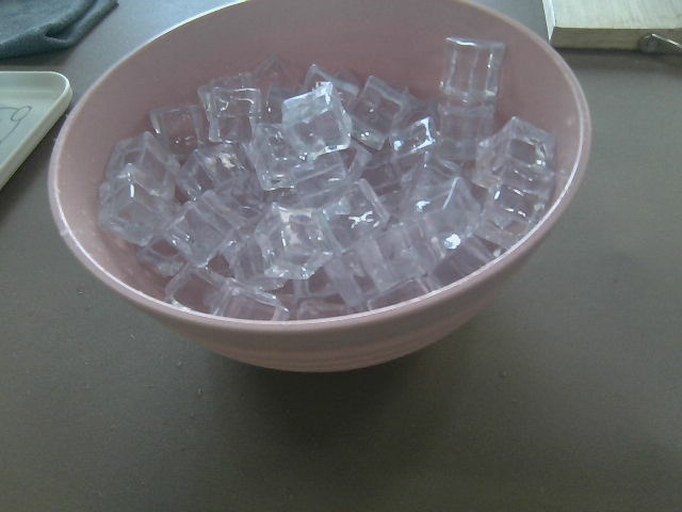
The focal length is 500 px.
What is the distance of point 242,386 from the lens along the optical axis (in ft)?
0.738

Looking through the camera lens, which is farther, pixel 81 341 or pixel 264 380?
pixel 81 341

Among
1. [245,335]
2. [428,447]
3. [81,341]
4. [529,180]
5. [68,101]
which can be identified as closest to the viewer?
[245,335]

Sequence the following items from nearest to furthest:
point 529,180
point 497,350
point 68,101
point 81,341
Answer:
point 529,180 → point 497,350 → point 81,341 → point 68,101

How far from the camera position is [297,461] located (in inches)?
7.99

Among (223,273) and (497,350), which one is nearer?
(223,273)

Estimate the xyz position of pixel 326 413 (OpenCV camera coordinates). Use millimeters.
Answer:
(-6, 67, 214)

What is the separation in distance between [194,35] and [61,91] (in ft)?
0.670

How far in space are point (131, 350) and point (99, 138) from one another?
101mm

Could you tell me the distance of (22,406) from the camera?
0.748ft

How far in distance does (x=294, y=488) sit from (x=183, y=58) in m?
0.200

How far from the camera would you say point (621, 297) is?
9.33 inches

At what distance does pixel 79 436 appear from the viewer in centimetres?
21.7

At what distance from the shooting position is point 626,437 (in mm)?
198

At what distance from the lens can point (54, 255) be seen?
0.284 m

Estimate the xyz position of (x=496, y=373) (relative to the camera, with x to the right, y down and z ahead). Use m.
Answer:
(0.068, 0.051, 0.219)

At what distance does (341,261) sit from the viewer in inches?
7.47

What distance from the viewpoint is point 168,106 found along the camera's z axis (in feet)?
0.779

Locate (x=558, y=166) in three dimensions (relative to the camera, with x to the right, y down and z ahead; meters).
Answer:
(0.077, -0.033, 0.176)

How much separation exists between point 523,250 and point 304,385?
0.403ft

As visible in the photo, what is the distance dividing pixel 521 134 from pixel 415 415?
4.79 inches

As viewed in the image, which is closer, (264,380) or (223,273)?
(223,273)

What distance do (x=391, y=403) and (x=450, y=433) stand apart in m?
0.027
